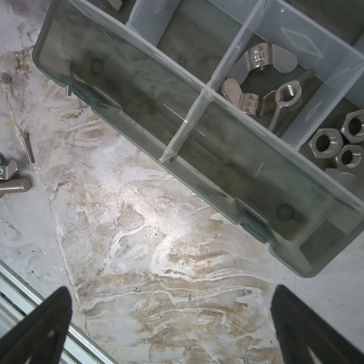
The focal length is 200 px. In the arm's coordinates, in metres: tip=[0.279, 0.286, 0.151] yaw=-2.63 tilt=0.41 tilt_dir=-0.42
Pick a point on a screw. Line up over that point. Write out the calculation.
Screw: pixel (9, 187)
Spot straight below the gripper: (201, 212)
Offset right in the image ≈ -0.236 m
Offset up in the image ≈ 0.020 m
Image right, in the arm's axes = (cos(yaw), sin(yaw)) = (cos(-2.63), sin(-2.63)) = (-0.872, -0.490)
Image up, in the arm's axes = (-sin(yaw), cos(yaw)) = (0.490, -0.872)
Move = offset right × image right + offset up × image up = -0.236 × (-0.872, -0.490) + 0.020 × (0.490, -0.872) = (0.216, 0.098) m
New position = tip + move = (0.279, 0.286) + (0.216, 0.098) = (0.495, 0.384) m
Length of the move = √(0.216² + 0.098²) = 0.237 m
Lined up before moving (within 0.02 m)? 0.237 ≥ 0.02, so no
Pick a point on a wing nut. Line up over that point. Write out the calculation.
Wing nut: pixel (1, 164)
Spot straight below the gripper: (201, 212)
Offset right in the image ≈ -0.248 m
Offset up in the image ≈ 0.048 m
Image right, in the arm's axes = (cos(yaw), sin(yaw)) = (cos(-2.63), sin(-2.63)) = (-0.872, -0.490)
Image up, in the arm's axes = (-sin(yaw), cos(yaw)) = (0.490, -0.872)
Move = offset right × image right + offset up × image up = -0.248 × (-0.872, -0.490) + 0.048 × (0.490, -0.872) = (0.240, 0.080) m
New position = tip + move = (0.279, 0.286) + (0.240, 0.080) = (0.519, 0.366) m
Length of the move = √(0.240² + 0.080²) = 0.253 m
Lined up before moving (within 0.02 m)? 0.253 ≥ 0.02, so no
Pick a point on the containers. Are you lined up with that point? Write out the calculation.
Containers: pixel (137, 104)
Spot straight below the gripper: (201, 212)
Offset right in the image ≈ -0.067 m
Offset up in the image ≈ 0.108 m
Image right, in the arm's axes = (cos(yaw), sin(yaw)) = (cos(-2.63), sin(-2.63)) = (-0.872, -0.490)
Image up, in the arm's axes = (-sin(yaw), cos(yaw)) = (0.490, -0.872)
Move = offset right × image right + offset up × image up = -0.067 × (-0.872, -0.490) + 0.108 × (0.490, -0.872) = (0.111, -0.061) m
New position = tip + move = (0.279, 0.286) + (0.111, -0.061) = (0.390, 0.225) m
Length of the move = √(0.111² + (-0.061)²) = 0.127 m
Lined up (within 0.02 m)? 0.127 ≥ 0.02, so no
